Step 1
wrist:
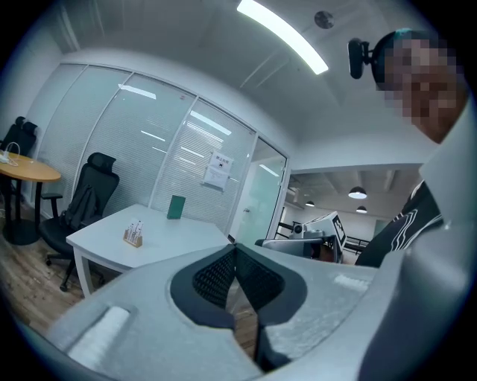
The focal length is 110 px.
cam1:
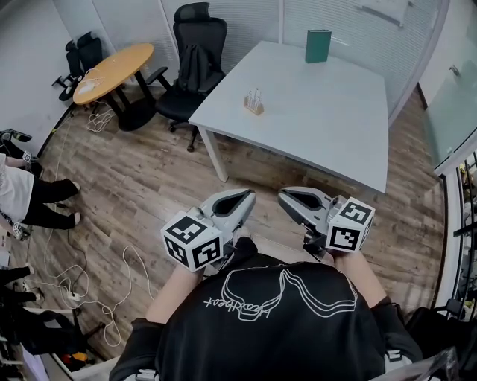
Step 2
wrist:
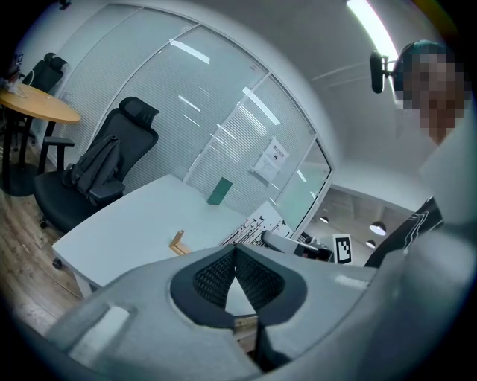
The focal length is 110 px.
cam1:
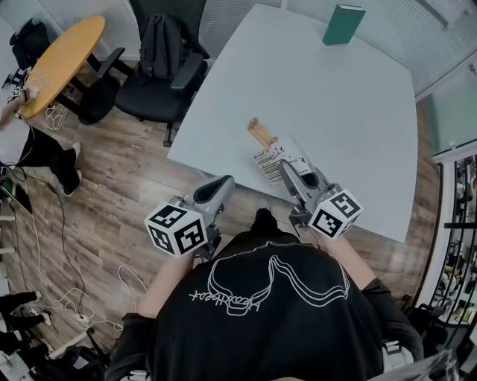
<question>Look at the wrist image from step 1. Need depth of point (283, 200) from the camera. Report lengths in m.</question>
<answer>I'd say 2.16 m.</answer>
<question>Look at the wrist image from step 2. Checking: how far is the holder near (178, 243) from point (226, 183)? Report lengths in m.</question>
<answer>About 0.70 m apart.</answer>
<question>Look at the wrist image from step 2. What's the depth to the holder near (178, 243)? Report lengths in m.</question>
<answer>Looks like 0.31 m.</answer>
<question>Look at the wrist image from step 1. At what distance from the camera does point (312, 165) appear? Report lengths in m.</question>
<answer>About 1.97 m.</answer>
